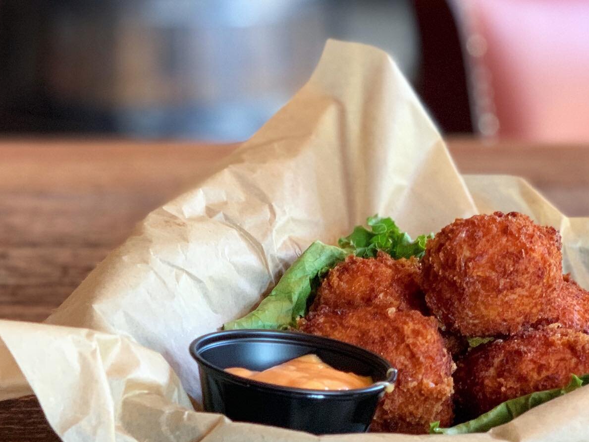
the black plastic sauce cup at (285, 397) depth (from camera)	36.8 centimeters.
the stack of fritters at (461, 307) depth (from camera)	42.8 centimeters.
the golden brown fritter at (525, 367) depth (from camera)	42.0 centimeters.
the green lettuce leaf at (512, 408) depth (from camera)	40.4 centimeters.
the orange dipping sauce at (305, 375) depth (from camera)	39.7 centimeters.
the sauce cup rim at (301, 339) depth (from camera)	42.0 centimeters.
